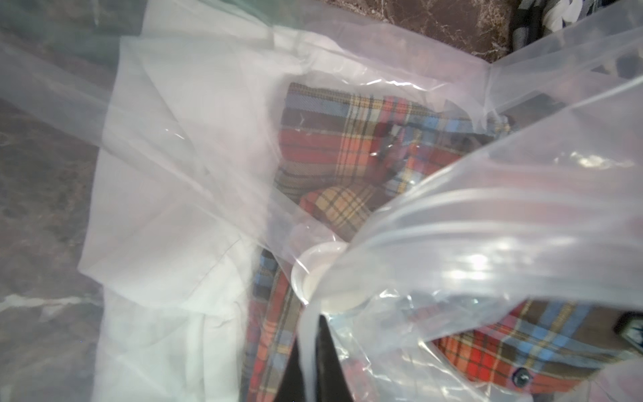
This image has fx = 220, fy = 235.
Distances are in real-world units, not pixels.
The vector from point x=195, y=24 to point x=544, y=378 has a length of 325 mm.
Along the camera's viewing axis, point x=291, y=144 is 152 mm out.
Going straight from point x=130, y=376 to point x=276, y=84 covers 204 mm.
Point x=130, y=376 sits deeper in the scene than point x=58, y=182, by 21 mm.
